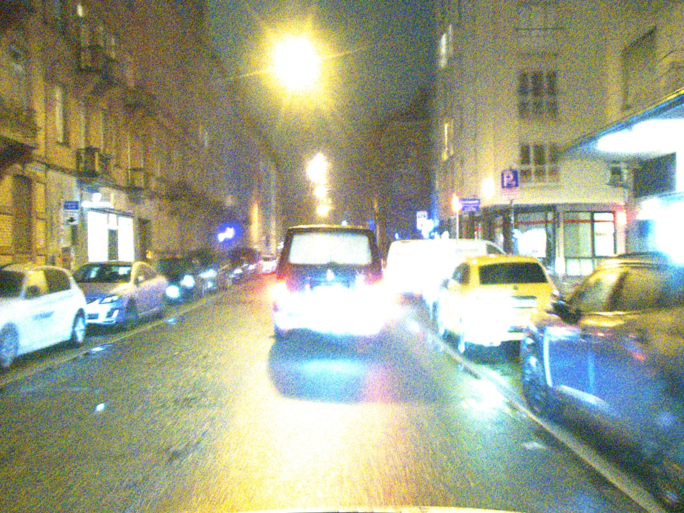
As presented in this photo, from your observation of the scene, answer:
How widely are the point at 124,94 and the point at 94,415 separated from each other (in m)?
26.1

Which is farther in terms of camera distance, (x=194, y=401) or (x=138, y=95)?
(x=138, y=95)

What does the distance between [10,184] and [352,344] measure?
42.3 feet

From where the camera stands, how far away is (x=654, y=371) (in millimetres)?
4391

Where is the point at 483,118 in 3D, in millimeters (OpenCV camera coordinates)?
(6596, -6135, 32181)

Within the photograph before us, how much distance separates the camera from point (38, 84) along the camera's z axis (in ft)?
69.7

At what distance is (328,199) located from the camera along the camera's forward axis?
1098 cm

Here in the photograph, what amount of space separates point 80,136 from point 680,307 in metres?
23.9

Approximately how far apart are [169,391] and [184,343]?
425cm

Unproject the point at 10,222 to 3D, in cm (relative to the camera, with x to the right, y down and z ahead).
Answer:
(-935, -92, 1948)

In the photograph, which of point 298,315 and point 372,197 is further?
point 372,197

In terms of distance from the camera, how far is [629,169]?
55.5ft

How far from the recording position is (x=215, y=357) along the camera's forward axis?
1032 centimetres

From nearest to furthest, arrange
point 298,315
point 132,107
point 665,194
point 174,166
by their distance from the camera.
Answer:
point 298,315 → point 665,194 → point 132,107 → point 174,166

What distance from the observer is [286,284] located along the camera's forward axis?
11.0 m

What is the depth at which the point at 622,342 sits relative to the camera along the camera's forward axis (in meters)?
4.93

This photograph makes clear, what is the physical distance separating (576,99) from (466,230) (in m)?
14.3

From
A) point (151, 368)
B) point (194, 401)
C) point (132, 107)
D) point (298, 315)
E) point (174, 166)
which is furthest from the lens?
point (174, 166)

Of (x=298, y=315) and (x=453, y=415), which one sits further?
(x=298, y=315)

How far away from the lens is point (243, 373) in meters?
8.85

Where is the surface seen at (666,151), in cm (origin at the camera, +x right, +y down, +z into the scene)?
(717, -222, 1525)

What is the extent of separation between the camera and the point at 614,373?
5019 millimetres

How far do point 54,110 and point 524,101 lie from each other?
1911cm
